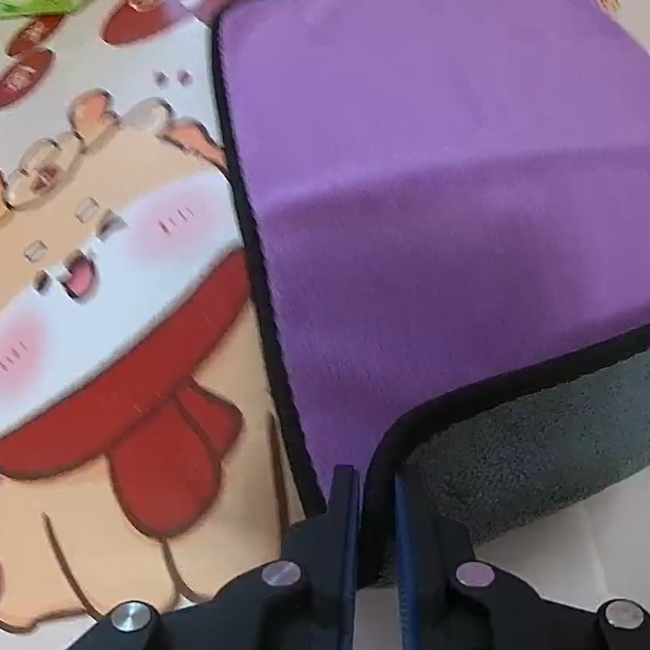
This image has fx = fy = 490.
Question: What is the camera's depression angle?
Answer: 69 degrees

